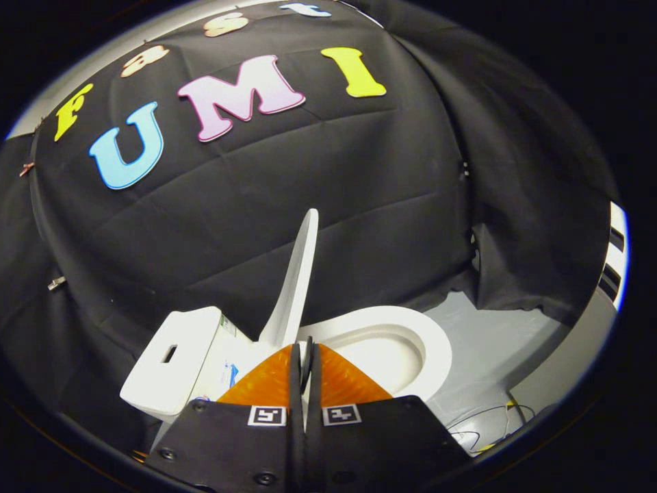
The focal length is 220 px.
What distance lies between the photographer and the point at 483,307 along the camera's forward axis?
2.958ft

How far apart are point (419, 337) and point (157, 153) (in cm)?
96.4

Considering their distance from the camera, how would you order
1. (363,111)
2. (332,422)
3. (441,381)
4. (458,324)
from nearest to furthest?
1. (332,422)
2. (441,381)
3. (363,111)
4. (458,324)

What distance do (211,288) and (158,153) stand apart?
1.906 ft

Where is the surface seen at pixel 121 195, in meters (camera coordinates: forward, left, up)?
(0.508, 0.706, 0.219)

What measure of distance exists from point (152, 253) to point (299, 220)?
538mm

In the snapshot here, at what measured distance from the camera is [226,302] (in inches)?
29.26

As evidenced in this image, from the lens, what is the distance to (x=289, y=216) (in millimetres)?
699

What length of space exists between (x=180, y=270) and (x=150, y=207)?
0.28 metres

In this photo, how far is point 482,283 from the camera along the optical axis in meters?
0.90

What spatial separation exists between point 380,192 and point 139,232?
0.86 metres

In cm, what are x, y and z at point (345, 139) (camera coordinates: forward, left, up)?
(65.2, -6.5, 39.9)

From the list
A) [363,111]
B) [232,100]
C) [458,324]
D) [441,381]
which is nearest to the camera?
[441,381]

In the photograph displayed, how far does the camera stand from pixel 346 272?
820mm

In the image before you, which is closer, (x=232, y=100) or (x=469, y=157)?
(x=232, y=100)

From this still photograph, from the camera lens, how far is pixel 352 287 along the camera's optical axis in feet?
2.79

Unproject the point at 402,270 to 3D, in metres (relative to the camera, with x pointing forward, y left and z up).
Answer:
(0.883, -0.307, -0.108)

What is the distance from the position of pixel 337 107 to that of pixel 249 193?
0.44 m

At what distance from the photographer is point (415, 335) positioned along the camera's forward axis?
1.546 ft

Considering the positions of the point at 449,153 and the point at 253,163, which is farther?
the point at 449,153

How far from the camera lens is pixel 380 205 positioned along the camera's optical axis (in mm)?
761

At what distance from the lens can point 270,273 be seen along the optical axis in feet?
2.45

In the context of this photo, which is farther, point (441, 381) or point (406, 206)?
point (406, 206)
